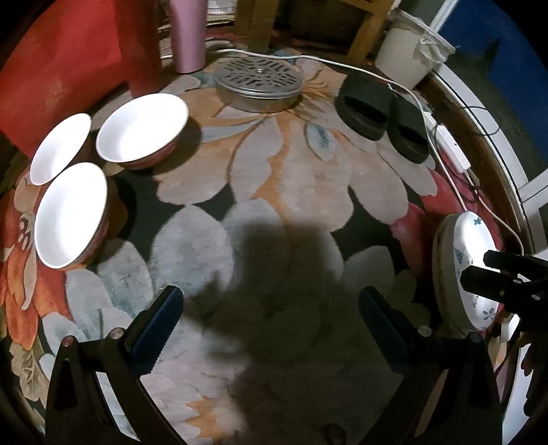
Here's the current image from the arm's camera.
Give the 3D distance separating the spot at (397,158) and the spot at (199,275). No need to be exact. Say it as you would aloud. Three hundred forty-one millimetres
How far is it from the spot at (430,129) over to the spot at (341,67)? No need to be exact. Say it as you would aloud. Two hundred sixty-seven millimetres
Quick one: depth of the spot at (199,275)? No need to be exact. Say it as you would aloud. One hundred eighty-one millimetres
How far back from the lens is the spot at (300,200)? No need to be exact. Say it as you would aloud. Two hundred twenty-eight millimetres
